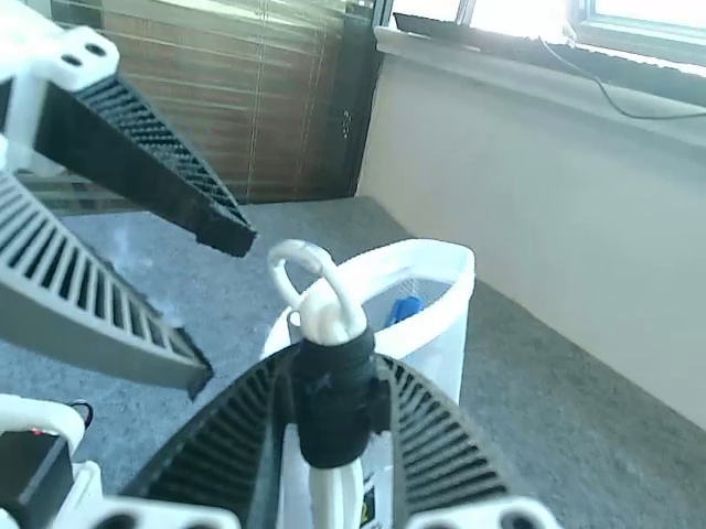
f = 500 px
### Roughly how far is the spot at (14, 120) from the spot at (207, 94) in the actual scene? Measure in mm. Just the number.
626

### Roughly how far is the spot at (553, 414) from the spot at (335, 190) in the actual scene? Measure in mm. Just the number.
570

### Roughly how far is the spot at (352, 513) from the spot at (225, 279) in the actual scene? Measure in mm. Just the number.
450

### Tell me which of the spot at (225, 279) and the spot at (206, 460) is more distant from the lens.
spot at (225, 279)

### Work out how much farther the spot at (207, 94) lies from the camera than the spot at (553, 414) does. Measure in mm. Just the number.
257

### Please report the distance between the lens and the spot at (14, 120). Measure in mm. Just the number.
141

